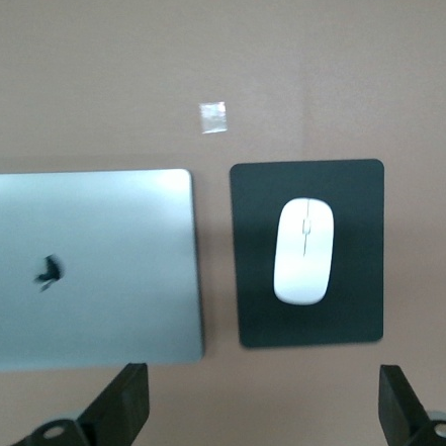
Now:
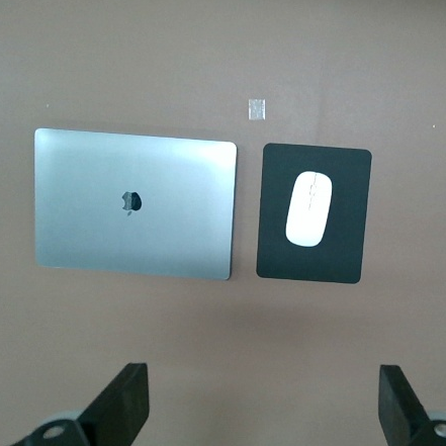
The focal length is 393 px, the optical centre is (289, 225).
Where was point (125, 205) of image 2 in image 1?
[40, 276]
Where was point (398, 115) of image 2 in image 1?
[416, 106]
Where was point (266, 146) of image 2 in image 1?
[233, 168]
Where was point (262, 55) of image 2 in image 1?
[212, 37]
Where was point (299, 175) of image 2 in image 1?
[285, 206]
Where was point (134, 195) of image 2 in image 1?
[50, 260]
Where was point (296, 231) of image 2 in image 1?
[289, 285]
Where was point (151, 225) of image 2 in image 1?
[80, 298]
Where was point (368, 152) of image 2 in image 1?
[378, 161]
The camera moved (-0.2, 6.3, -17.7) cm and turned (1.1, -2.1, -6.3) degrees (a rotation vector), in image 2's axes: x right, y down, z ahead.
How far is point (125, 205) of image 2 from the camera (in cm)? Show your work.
In image 1: (40, 276)
Lens distortion: small
With the camera's turn undone = (40, 276) rotated by (-1.1, 2.1, 6.3) degrees = (55, 256)
Parallax in x = 55 - 125 = -70 px
Pixels from centre = 55 - 289 = -234 px
Depth = (focal length * move right - pixels from centre * move ahead) / parallax = (393 * (-0.2) - (-234) * (-17.7)) / (-70) = (-78.6 - 4141.8) / (-70) = -4220.4 / (-70) = 60.3 cm
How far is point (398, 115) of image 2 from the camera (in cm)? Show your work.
In image 1: (416, 106)
Lens distortion: small
With the camera's turn undone = (416, 106) rotated by (-1.1, 2.1, 6.3) degrees = (443, 128)
Parallax in x = 443 - 398 = 45 px
Pixels from centre = 443 - 289 = 154 px
Depth = (focal length * move right - pixels from centre * move ahead) / parallax = (393 * (-0.2) - 154 * (-17.7)) / 45 = (-78.6 - (-2725.8)) / 45 = 2647.2 / 45 = 58.8 cm
